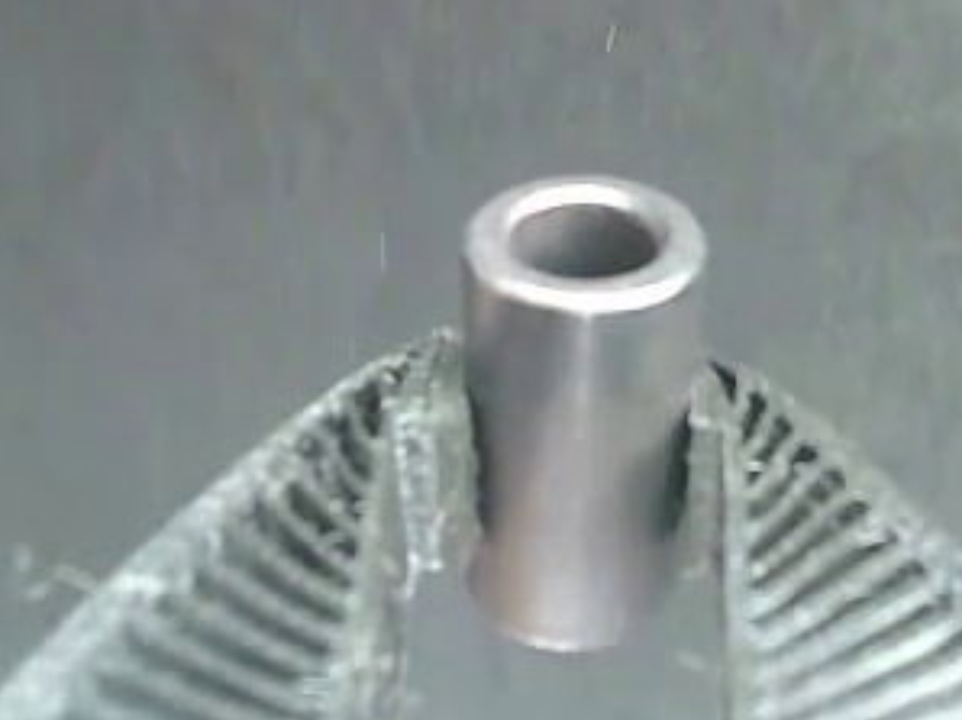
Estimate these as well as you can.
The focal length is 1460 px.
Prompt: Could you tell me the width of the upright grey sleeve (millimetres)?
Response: 18 millimetres.

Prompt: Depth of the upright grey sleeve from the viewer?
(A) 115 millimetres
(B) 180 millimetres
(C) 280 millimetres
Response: (A) 115 millimetres

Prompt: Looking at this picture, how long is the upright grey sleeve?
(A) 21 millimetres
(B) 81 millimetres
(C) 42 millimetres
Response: (C) 42 millimetres

